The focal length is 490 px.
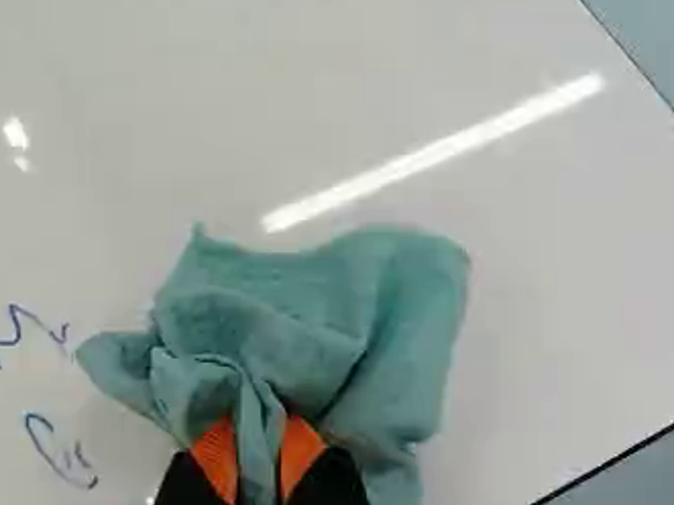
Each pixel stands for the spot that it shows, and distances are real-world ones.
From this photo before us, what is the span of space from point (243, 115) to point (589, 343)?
0.199 m

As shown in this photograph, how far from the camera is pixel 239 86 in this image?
0.273 m

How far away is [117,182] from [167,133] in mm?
37

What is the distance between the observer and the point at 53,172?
237mm

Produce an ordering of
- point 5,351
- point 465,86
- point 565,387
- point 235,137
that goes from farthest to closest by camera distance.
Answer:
1. point 465,86
2. point 235,137
3. point 565,387
4. point 5,351

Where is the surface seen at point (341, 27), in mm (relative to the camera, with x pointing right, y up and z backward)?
(0, 119, -298)

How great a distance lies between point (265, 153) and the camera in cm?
25.8

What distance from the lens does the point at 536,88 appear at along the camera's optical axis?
296mm

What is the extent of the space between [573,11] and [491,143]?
10.3cm

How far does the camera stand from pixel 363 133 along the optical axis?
27.0 cm

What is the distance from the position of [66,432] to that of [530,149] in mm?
262

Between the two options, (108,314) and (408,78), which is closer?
(108,314)

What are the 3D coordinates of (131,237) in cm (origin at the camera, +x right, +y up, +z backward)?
(-9.9, 0.8, -22.8)

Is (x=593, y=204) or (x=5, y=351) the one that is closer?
(x=5, y=351)

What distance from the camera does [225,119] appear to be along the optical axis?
0.263m

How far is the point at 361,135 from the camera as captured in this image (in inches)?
10.61

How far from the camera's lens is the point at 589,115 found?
293 mm

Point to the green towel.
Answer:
[326, 337]
